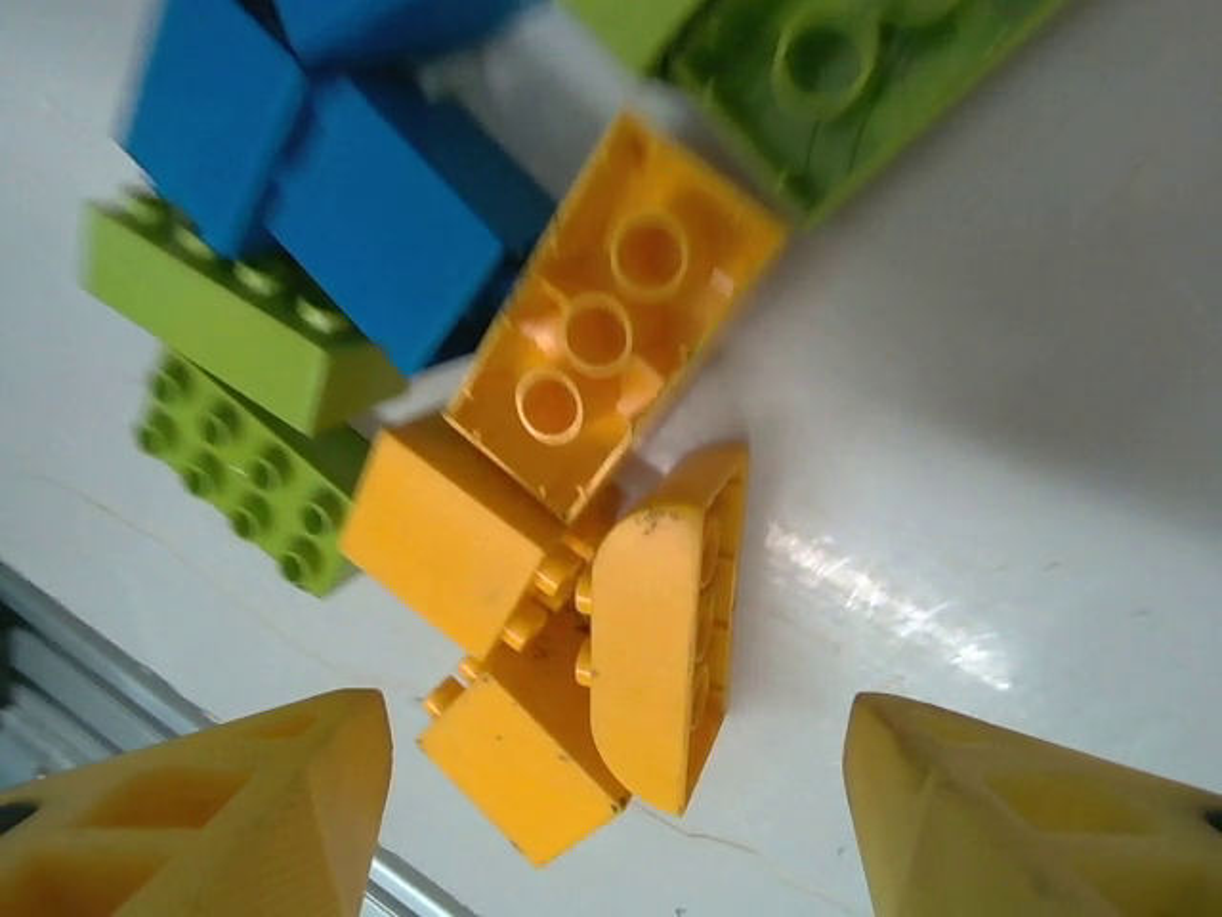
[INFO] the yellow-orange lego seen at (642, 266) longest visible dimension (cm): 6.3
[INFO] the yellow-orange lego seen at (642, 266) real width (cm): 3.2
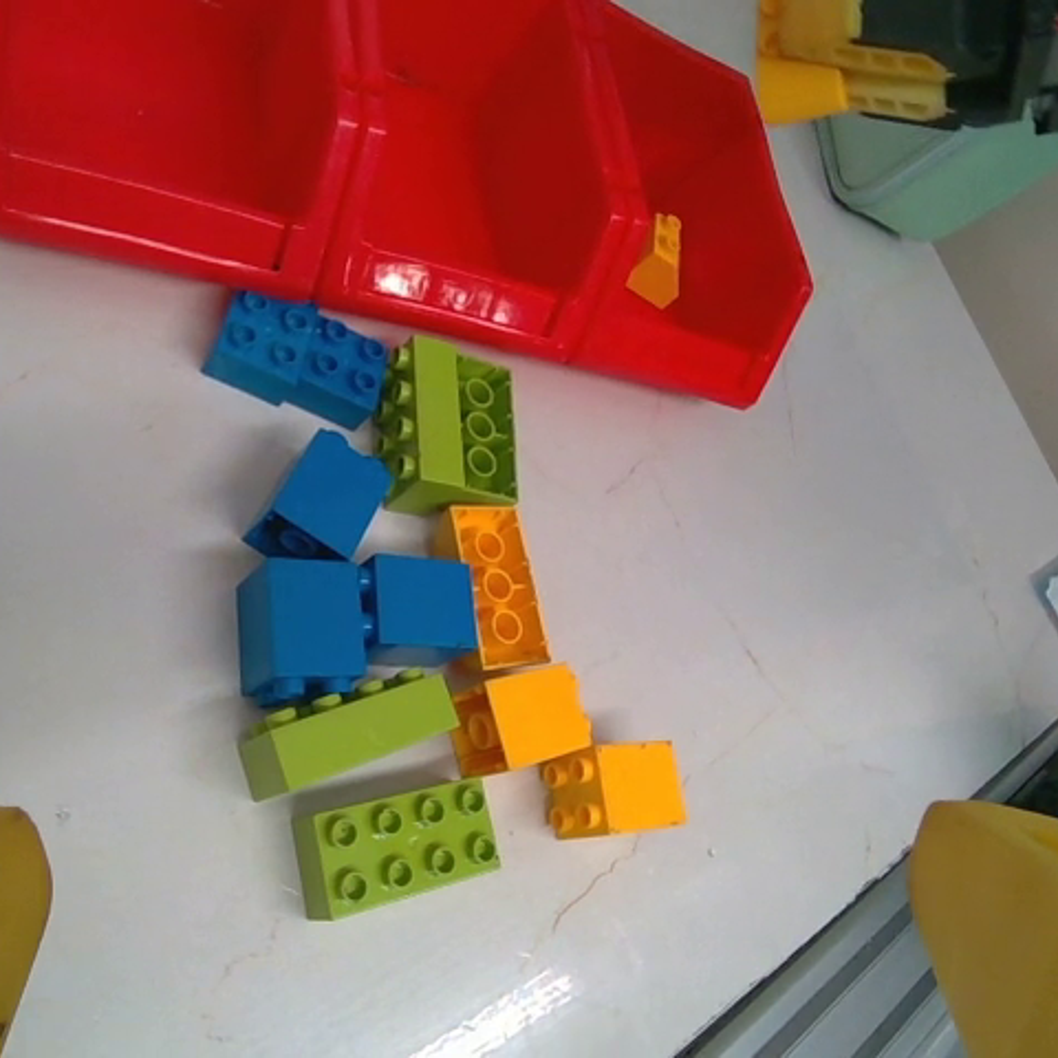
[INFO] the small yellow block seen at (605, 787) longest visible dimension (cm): 4.9
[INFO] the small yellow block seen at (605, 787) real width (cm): 3.0
